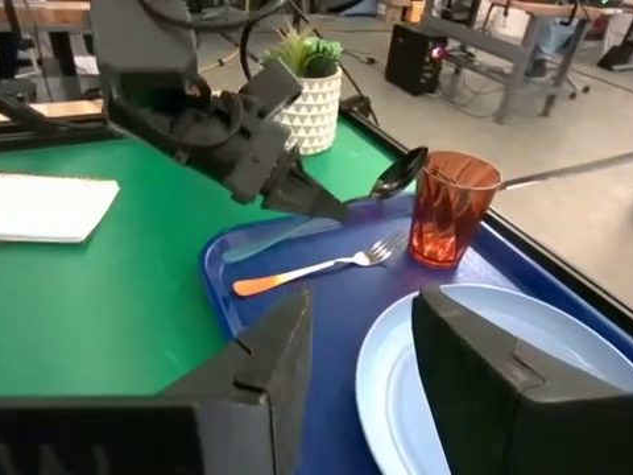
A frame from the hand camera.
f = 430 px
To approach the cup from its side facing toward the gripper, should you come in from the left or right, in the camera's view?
Left.
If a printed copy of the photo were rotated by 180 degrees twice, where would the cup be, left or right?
Right.
